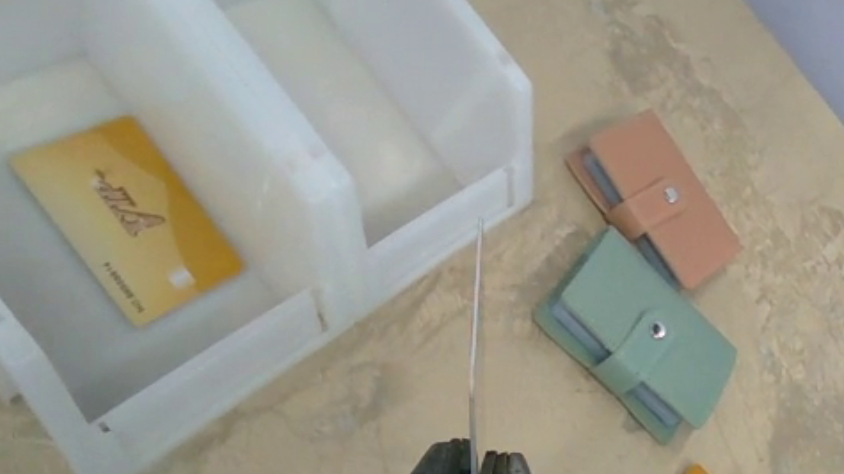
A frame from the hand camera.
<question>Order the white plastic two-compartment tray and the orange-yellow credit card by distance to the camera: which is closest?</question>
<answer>The orange-yellow credit card</answer>
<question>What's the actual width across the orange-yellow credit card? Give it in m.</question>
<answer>About 0.05 m</answer>
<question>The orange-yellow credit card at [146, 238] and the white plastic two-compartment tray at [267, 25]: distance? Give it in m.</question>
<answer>About 0.14 m</answer>
